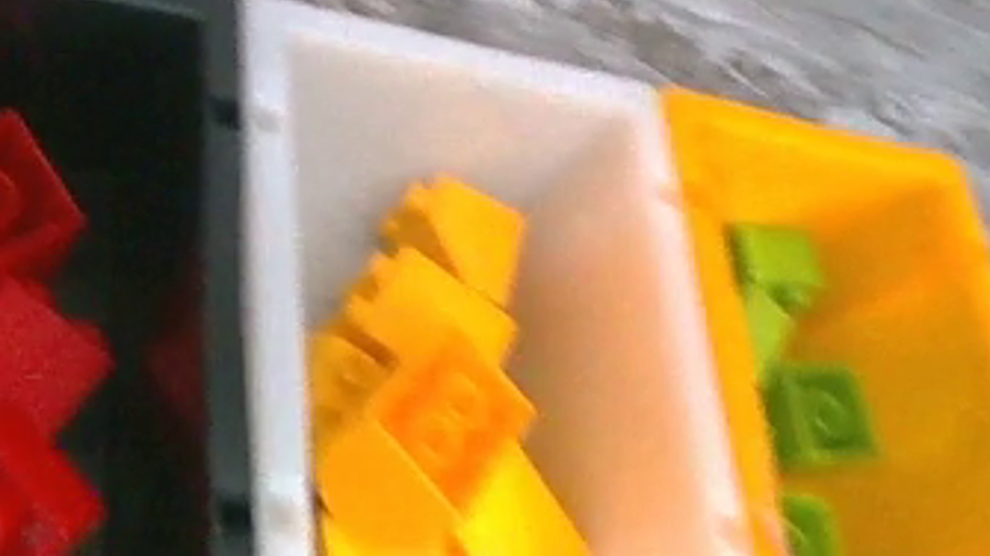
### left or right: which way does the green brick seen at (817,406) go to reach the orange lego seen at (441,217)?
left

### Does the orange lego seen at (441,217) span less than 5 centimeters in width?
yes

### Take the orange lego seen at (441,217) as the reference point: in the frame, is the green brick seen at (817,406) up or down from it?
down

